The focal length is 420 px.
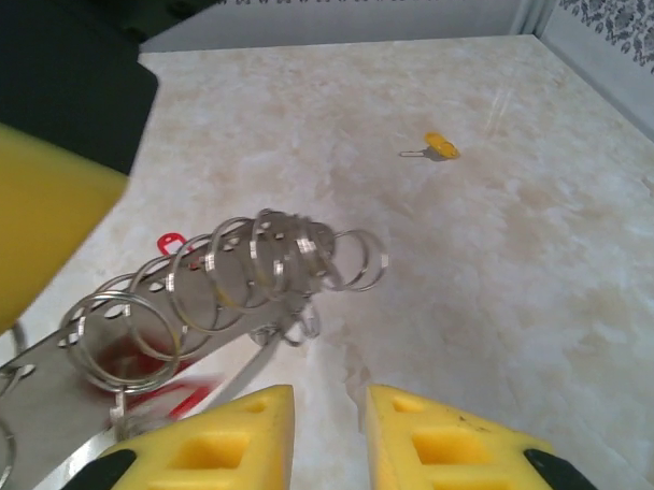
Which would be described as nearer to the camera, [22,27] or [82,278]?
[22,27]

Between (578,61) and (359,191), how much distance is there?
18.86 inches

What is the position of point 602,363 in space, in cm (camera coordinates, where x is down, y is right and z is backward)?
(9.0, 21.0, -31.7)

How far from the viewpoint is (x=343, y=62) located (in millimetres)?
589

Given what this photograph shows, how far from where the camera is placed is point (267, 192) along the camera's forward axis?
416 millimetres

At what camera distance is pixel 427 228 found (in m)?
0.397

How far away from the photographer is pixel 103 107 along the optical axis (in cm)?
8.2

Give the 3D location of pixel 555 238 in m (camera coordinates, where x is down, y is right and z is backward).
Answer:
(-0.007, 0.216, -0.397)

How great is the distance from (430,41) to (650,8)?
0.909ft

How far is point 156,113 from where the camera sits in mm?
490

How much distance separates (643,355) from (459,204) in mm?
195

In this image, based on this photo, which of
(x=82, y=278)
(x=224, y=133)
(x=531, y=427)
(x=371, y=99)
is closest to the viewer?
(x=531, y=427)

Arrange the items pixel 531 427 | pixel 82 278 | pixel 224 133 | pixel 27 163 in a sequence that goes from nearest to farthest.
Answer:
1. pixel 27 163
2. pixel 531 427
3. pixel 82 278
4. pixel 224 133

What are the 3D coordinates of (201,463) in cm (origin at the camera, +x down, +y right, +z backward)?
(3.7, -2.1, -7.1)

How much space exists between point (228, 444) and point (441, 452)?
3.6 centimetres

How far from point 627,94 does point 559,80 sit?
90 millimetres

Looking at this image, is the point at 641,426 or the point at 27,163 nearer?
the point at 27,163

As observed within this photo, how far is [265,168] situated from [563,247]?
0.299 m

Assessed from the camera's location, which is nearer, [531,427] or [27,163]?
[27,163]

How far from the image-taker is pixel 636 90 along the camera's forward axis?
564 mm

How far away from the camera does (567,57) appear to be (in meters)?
0.657

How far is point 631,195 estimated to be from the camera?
0.442 metres

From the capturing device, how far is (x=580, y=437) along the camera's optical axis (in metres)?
0.282
